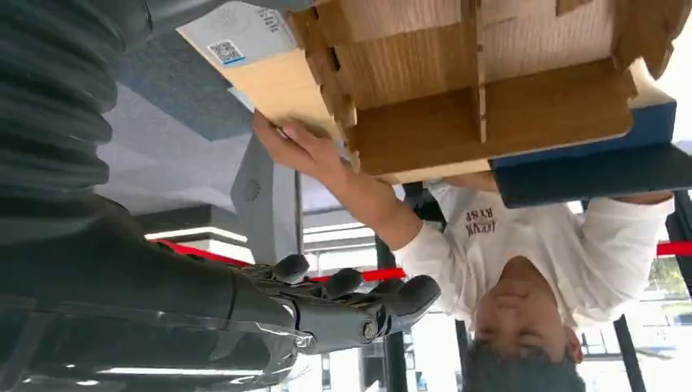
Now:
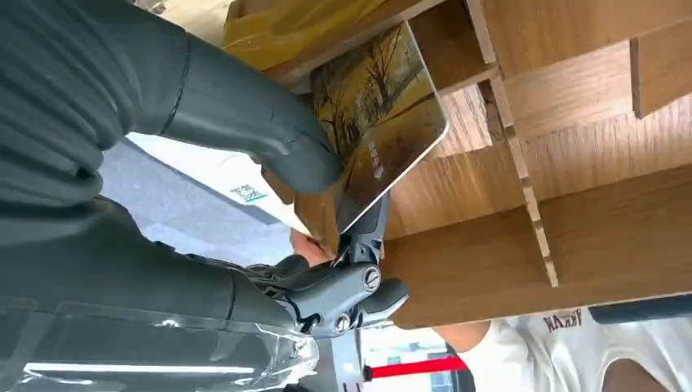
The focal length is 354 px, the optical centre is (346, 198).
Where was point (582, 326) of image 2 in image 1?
[494, 232]
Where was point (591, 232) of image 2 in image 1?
[515, 103]
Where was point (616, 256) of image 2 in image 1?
[530, 120]
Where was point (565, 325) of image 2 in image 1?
[481, 231]
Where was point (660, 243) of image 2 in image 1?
[561, 112]
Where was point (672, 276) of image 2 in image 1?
[563, 133]
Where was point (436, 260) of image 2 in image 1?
[395, 124]
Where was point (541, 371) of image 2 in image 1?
[457, 267]
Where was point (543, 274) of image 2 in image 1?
[477, 132]
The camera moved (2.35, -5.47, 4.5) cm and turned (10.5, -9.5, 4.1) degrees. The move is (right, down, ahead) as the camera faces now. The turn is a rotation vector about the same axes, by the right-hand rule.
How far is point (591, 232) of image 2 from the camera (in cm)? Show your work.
In image 1: (515, 103)
Lens distortion: small
With the camera's turn undone = (515, 103) rotated by (-10.5, 9.5, -4.1) degrees = (580, 150)
Shift in y = 150 − 232 = -82 px
Pixels from centre = 150 − 198 = -48 px
Depth = (focal length × move down − pixels from centre × move ahead) ÷ shift = (354 × (-5.47) − (-48) × 4.5) ÷ (-82) = (-1936.38 − (-216)) ÷ (-82) = -1720.38 ÷ (-82) = 21.0 cm
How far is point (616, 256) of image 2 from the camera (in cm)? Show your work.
In image 1: (530, 120)
Lens distortion: small
With the camera's turn undone = (530, 120) rotated by (-10.5, 9.5, -4.1) degrees = (601, 165)
Shift in y = 165 − 256 = -91 px
Pixels from centre = 165 − 198 = -33 px
Depth = (focal length × move down − pixels from centre × move ahead) ÷ shift = (354 × (-5.47) − (-33) × 4.5) ÷ (-91) = (-1936.38 − (-148.5)) ÷ (-91) = -1787.88 ÷ (-91) = 19.6 cm
